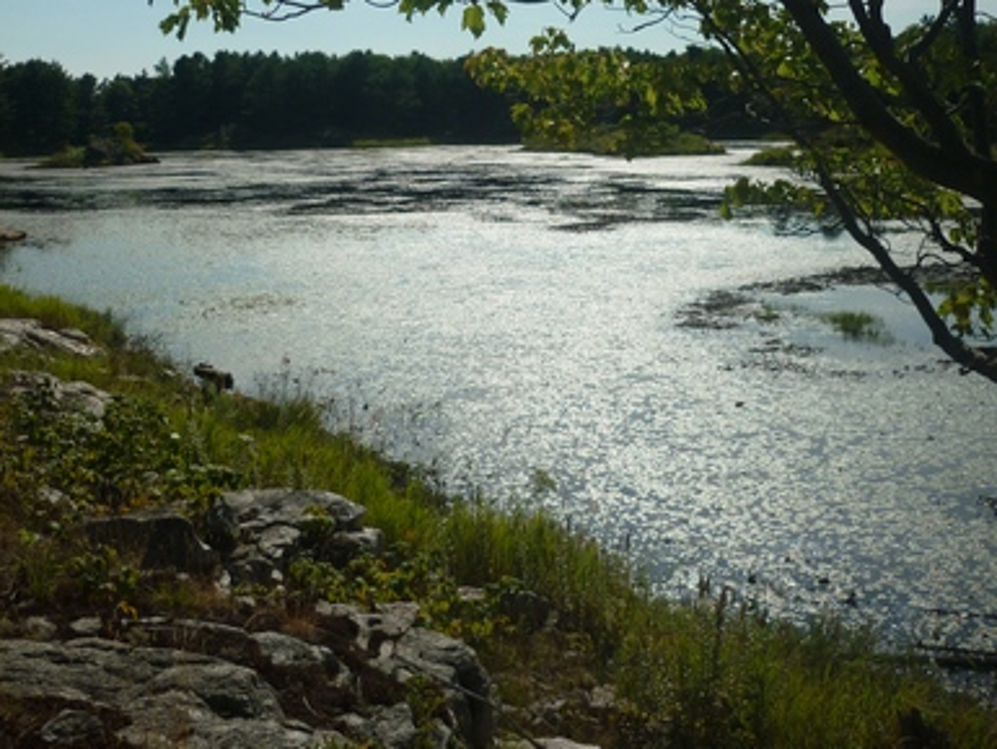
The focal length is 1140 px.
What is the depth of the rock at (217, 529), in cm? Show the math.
Endpoints: (223, 503), (223, 554)
Real size ≈ 32.1 cm
Size in pixels = 554 - 503 = 51 px
Distance = focal length * real size / size in pixels = 1140 * 32.1 / 51 = 717.5 cm
